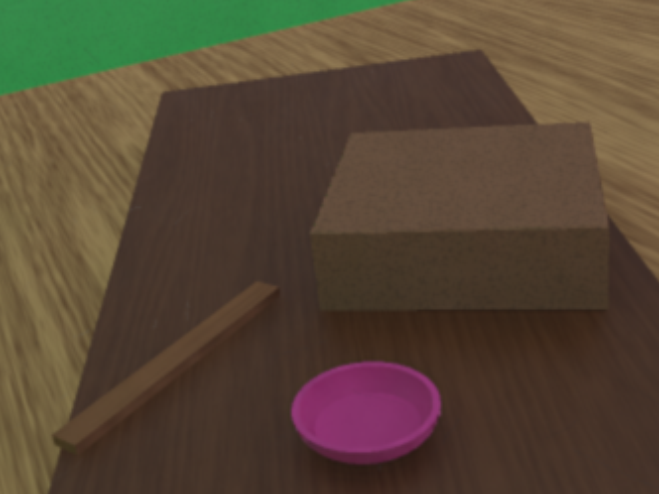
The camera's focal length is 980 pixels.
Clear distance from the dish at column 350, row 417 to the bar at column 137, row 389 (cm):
6
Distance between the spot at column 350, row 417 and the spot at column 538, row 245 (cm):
11
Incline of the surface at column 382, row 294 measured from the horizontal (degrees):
90
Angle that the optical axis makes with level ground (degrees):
27
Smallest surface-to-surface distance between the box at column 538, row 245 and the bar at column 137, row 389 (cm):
2
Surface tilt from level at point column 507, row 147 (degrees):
0
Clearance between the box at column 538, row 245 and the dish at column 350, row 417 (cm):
5
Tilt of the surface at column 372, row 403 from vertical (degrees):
90
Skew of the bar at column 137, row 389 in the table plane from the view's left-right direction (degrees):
56
